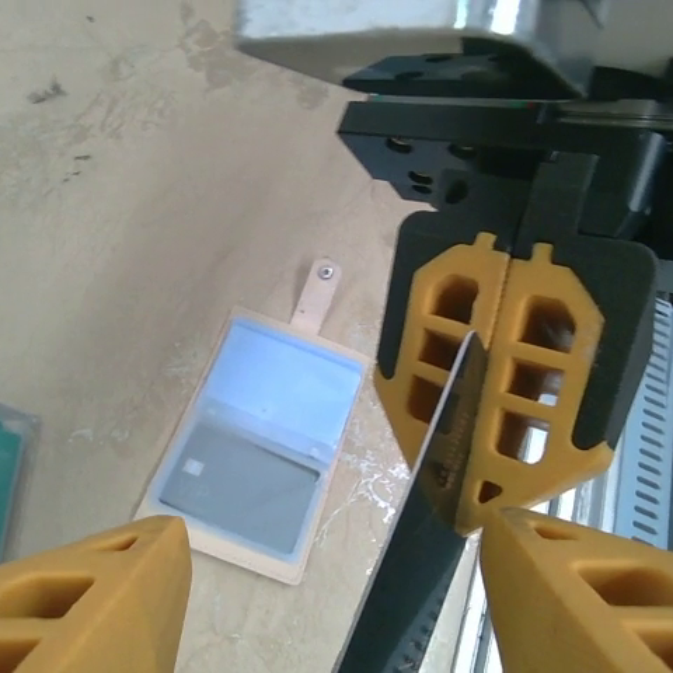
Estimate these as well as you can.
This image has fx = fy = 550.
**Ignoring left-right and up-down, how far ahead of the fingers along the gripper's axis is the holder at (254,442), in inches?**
8.5 in or so.

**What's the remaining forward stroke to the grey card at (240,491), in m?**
Something like 0.191 m.

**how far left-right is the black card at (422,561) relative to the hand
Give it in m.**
0.018 m right to line up with the black card at (422,561).

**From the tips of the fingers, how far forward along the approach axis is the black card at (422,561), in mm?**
The black card at (422,561) is 8 mm ahead.

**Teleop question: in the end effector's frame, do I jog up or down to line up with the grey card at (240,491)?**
In the gripper frame, pointing straight at the grey card at (240,491) requires the gripper to move down.

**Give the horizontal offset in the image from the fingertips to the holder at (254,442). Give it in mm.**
From here, 48 mm left.

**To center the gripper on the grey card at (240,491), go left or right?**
Pretty sure it's left.

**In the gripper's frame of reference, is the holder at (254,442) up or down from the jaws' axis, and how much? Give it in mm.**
For the arm to point straight at the holder at (254,442), its up/down shift in the tool frame is 145 mm down.

